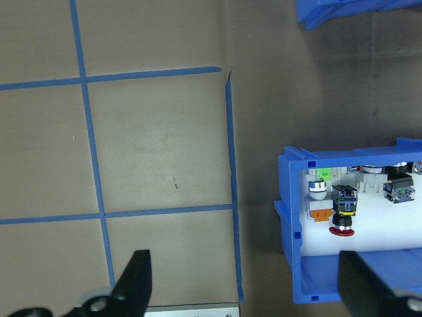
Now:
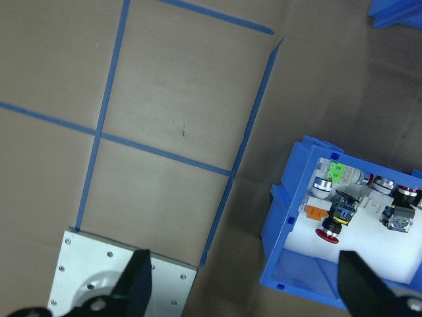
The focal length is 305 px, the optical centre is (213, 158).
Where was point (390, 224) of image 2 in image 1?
[394, 198]
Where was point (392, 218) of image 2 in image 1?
[394, 192]
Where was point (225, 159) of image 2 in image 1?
[222, 194]
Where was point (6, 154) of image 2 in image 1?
[29, 263]
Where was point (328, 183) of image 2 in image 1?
[321, 183]
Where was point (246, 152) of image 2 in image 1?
[239, 181]
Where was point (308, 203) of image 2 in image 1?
[310, 208]
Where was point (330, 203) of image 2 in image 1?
[331, 201]
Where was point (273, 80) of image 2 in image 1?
[237, 109]
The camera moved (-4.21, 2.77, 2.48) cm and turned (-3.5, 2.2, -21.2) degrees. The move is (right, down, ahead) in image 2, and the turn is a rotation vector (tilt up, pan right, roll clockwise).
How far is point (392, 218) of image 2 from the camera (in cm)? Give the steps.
In image 1: (394, 192)
Lens distortion: small
Corrected for the turn = (394, 192) rotated by (3.5, -2.2, 21.2) degrees = (357, 232)
Parallax in x = 357 - 392 = -35 px
Pixels from centre = 357 - 213 = 144 px
Depth = (focal length × move right - pixels from centre × move ahead) / parallax = (305 × (-4.21) - 144 × 2.48) / (-35) = (-1284.05 - 357.12) / (-35) = -1641.17 / (-35) = 46.9 cm
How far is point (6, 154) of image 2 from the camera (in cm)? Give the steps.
In image 1: (29, 263)
Lens distortion: small
Corrected for the turn = (29, 263) rotated by (3.5, -2.2, 21.2) degrees = (-8, 169)
Parallax in y = 169 - 154 = 15 px
Pixels from centre = 169 - 158 = 11 px
Depth = (focal length × move down - pixels from centre × move ahead) / parallax = (305 × 2.77 - 11 × 2.48) / 15 = (844.85 - 27.28) / 15 = 817.57 / 15 = 54.5 cm
